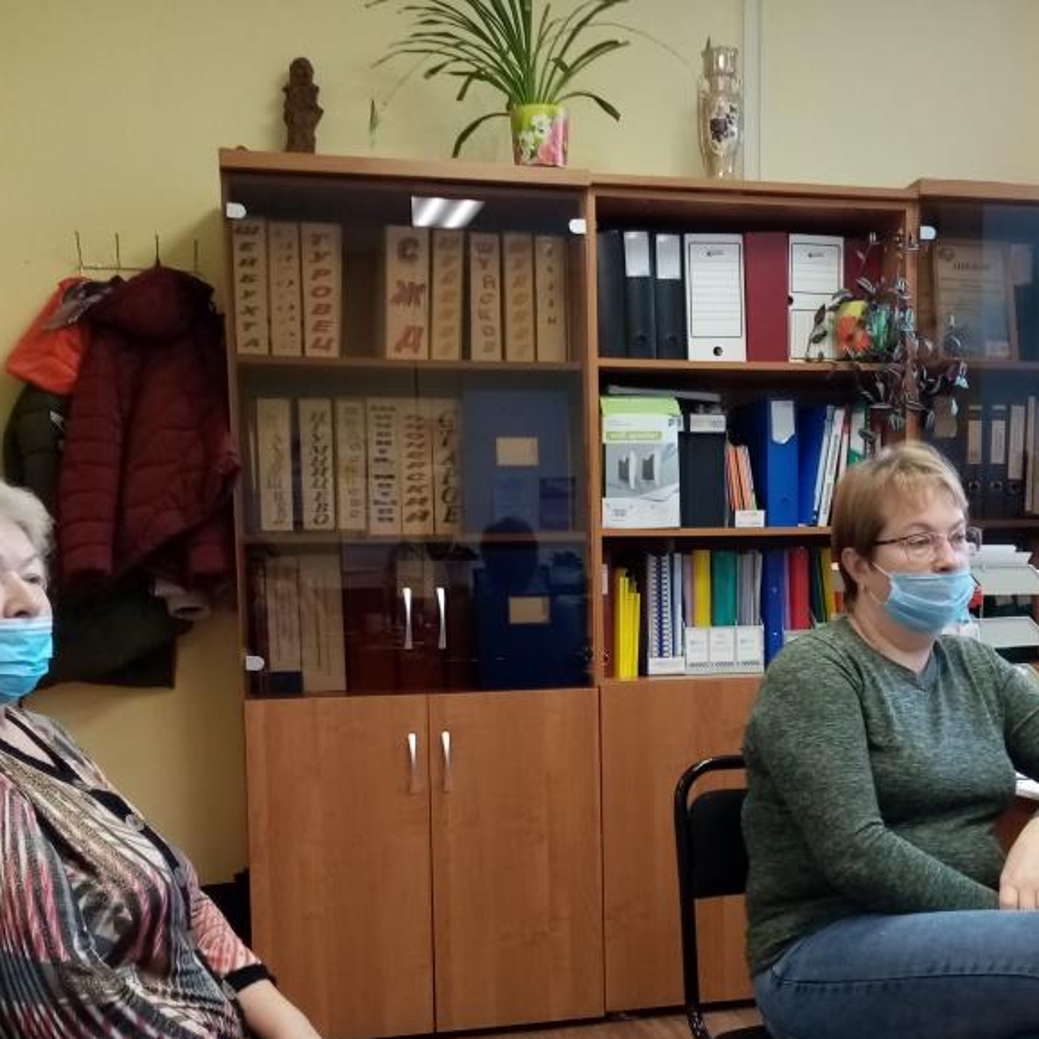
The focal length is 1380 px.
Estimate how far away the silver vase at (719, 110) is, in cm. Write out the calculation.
Opposite edges: (722, 43), (717, 179)
Physical size ≈ 33.9 cm
Size in the image = √((722 - 717)² + (179 - 43)²) = 136 px
Distance from the camera = focal length · physical size / size in the image = 1380 · 33.9 / 136 = 344.0 cm
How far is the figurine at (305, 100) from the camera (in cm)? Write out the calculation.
Opposite edges: (303, 57), (303, 154)
Physical size ≈ 22.1 cm
Size in the image = 154 - 57 = 97 px
Distance from the camera = focal length · physical size / size in the image = 1380 · 22.1 / 97 = 314.4 cm
